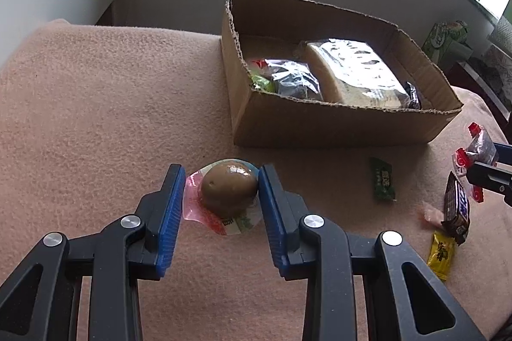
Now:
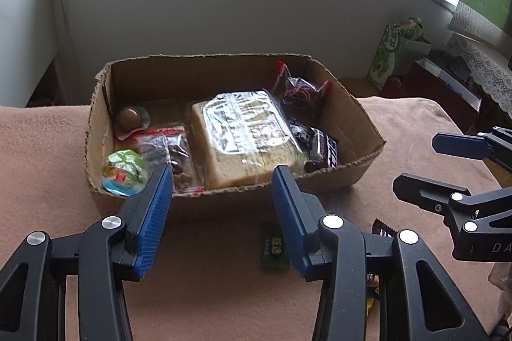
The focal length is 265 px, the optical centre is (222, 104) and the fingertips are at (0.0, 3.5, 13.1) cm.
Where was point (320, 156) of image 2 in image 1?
[417, 103]
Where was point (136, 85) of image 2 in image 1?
[250, 17]
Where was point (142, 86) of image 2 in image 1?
[255, 19]
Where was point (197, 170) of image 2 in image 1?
[323, 97]
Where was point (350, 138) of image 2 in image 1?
[430, 100]
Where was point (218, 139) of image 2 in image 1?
[340, 73]
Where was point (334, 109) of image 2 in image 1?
[416, 74]
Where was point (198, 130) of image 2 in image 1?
[317, 65]
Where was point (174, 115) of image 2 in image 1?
[283, 52]
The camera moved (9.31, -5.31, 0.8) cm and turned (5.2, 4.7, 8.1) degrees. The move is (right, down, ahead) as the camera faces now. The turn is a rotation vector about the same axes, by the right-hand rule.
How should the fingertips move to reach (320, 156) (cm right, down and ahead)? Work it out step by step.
Match in image 1: (417, 103)
Lens distortion: too large to triangulate
Depth ~ 23.3 cm
Right of the camera ~ 9.2 cm
Down from the camera ~ 4.8 cm
Offset = (right, down, depth) - fingertips = (9.2, 4.8, 23.3) - (0.0, 3.5, 13.1) = (9.2, 1.3, 10.2) cm
Would the fingertips close on that exact spot? no
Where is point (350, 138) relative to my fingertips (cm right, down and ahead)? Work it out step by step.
Match in image 1: (430, 100)
Lens distortion: too large to triangulate
Depth ~ 26.7 cm
Right of the camera ~ 14.1 cm
Down from the camera ~ 3.7 cm
Offset = (right, down, depth) - fingertips = (14.1, 3.7, 26.7) - (0.0, 3.5, 13.1) = (14.1, 0.2, 13.6) cm
Would the fingertips close on that exact spot? no
